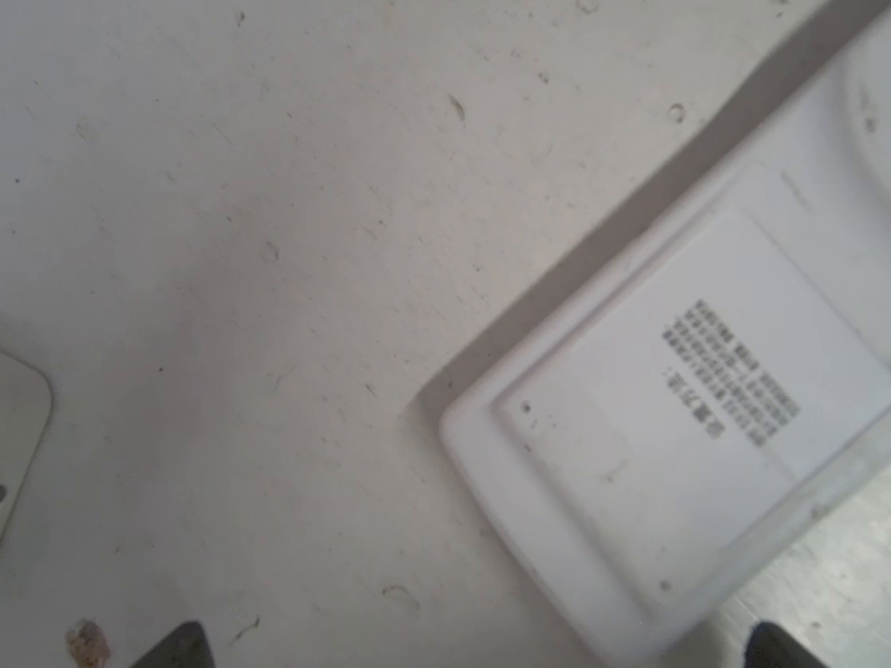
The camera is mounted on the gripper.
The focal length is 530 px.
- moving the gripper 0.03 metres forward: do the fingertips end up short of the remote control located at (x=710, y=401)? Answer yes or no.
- No
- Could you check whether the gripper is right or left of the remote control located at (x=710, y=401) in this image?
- Left
